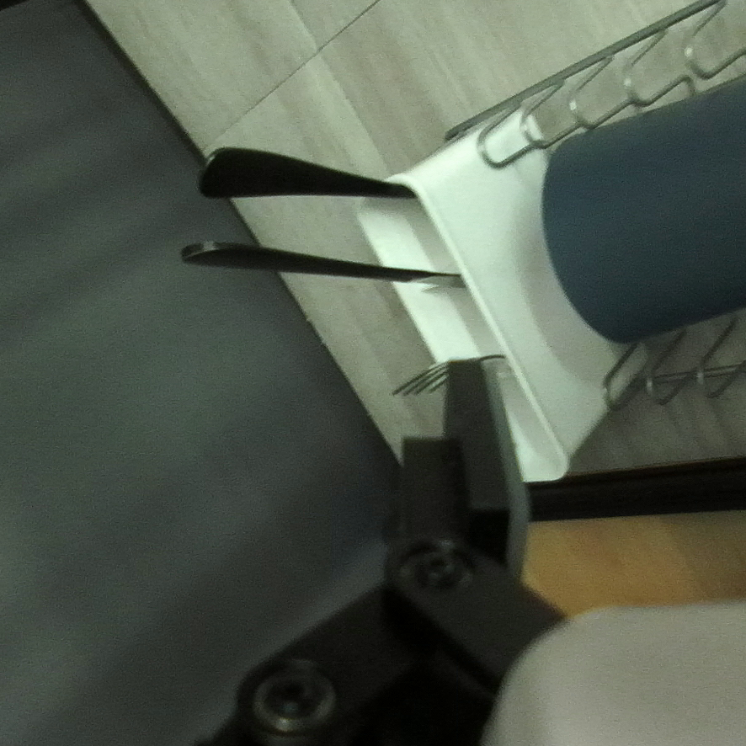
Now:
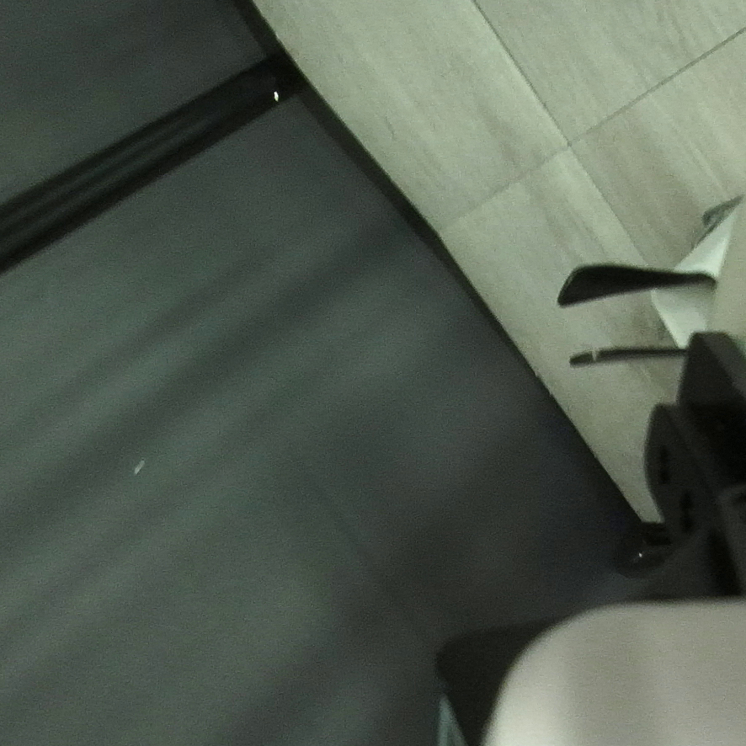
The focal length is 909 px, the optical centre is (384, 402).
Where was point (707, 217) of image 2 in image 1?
[449, 136]
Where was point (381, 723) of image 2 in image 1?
[78, 693]
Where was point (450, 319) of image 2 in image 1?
[219, 254]
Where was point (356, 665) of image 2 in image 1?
[55, 627]
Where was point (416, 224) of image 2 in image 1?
[191, 146]
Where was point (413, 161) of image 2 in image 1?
[172, 65]
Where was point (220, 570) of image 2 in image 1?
out of view
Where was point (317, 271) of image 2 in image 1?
[63, 183]
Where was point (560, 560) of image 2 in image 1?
[317, 525]
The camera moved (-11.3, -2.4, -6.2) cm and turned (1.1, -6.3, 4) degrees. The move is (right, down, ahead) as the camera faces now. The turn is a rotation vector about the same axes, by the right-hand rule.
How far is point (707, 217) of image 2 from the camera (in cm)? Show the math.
In image 1: (449, 136)
Lens distortion: small
Corrected for the turn = (449, 136) rotated by (-1.1, 6.3, -4) degrees = (532, 144)
Parallax in x = 532 - 707 = -175 px
Pixels from centre = 532 - 384 = 148 px
Depth = (focal length × move right - pixels from centre × move ahead) / parallax = (909 × (-11.3) - 148 × (-6.2)) / (-175) = (-10271.7 - (-917.6)) / (-175) = -9354.1 / (-175) = 53.5 cm
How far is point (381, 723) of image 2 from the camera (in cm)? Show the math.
In image 1: (78, 693)
Lens distortion: small
Corrected for the turn = (78, 693) rotated by (-1.1, 6.3, -4) degrees = (205, 720)
Parallax in x = 205 - 381 = -176 px
Pixels from centre = 205 - 384 = -179 px
Depth = (focal length × move right - pixels from centre × move ahead) / parallax = (909 × (-11.3) - (-179) × (-6.2)) / (-176) = (-10271.7 - 1109.8) / (-176) = -11381.5 / (-176) = 64.7 cm
